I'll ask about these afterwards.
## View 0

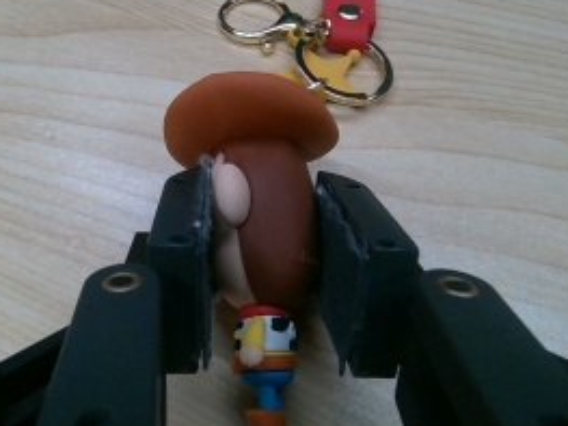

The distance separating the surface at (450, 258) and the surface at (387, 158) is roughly 0.031 meters.
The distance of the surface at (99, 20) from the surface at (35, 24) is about 0.022 meters.
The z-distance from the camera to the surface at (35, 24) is 0.145 meters.
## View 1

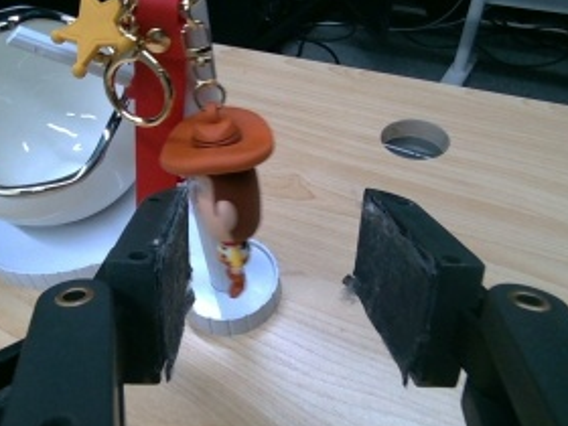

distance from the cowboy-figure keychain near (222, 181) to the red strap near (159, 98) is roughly 0.034 meters
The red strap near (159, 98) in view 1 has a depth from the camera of 0.140 meters.
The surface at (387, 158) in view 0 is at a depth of 0.133 meters.
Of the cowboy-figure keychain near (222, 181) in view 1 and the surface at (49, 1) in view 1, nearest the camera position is the cowboy-figure keychain near (222, 181) in view 1.
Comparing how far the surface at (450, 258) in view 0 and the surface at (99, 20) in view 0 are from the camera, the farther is the surface at (99, 20) in view 0.
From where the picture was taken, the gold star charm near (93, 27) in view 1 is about 0.124 meters away.
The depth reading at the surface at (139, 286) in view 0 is 0.067 meters.
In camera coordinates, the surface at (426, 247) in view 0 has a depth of 0.121 meters.
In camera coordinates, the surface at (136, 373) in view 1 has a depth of 0.076 meters.
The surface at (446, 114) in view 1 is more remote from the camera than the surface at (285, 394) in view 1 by 0.152 meters.
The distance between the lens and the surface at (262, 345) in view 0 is 0.078 meters.
